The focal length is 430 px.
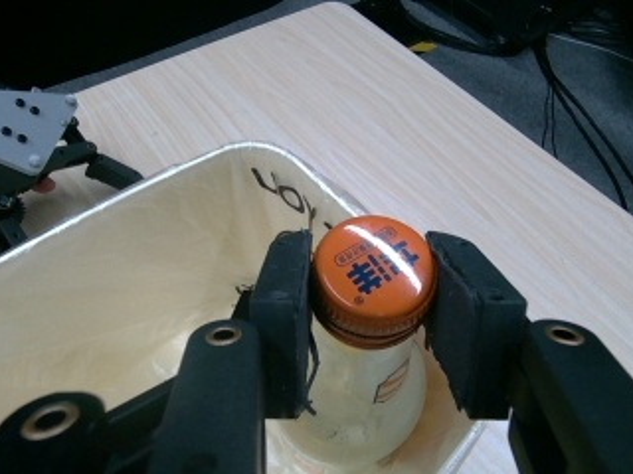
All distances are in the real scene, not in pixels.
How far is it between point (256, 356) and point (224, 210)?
0.558ft

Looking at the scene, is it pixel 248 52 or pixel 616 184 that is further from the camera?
pixel 616 184

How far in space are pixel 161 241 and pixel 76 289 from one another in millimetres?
42

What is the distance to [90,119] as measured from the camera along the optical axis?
398 mm

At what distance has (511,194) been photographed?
0.384m

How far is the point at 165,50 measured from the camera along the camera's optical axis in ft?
4.028

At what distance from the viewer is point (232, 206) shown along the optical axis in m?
0.229

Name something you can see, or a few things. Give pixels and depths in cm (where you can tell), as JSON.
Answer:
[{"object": "small pale bottle", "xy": [362, 401]}, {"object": "orange cap", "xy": [372, 273], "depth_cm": 8.9}]

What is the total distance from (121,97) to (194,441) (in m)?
0.434

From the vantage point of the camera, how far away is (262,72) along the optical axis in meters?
0.449

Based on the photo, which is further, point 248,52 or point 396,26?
point 396,26

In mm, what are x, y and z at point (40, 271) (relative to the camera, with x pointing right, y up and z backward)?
(-111, -14, -176)

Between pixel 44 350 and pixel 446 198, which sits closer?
pixel 44 350

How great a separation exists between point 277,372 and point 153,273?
0.551 feet

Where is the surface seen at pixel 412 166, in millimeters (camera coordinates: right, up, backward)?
(89, 65, -394)

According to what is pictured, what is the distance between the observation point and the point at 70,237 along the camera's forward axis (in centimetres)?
17.6

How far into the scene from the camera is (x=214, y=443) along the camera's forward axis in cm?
5.0

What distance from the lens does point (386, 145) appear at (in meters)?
0.406
